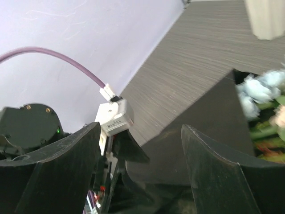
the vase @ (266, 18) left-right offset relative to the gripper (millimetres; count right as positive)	281
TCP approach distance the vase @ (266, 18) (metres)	0.322
